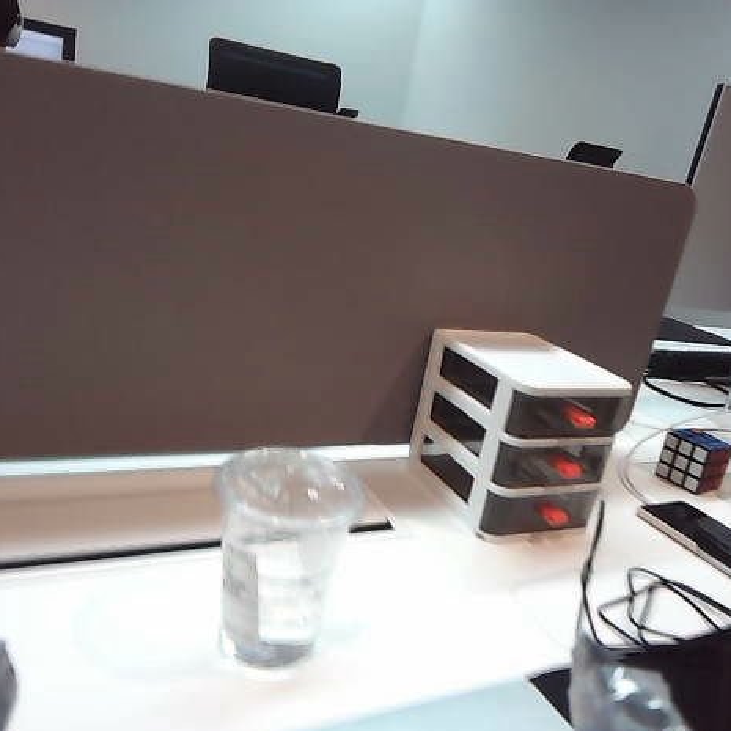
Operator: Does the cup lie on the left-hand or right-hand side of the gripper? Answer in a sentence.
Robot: With the gripper as reference, the cup sits to the left.
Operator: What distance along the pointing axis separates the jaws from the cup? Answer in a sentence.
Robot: The approach depth from the fingertips to the cup is about 0.252 m.
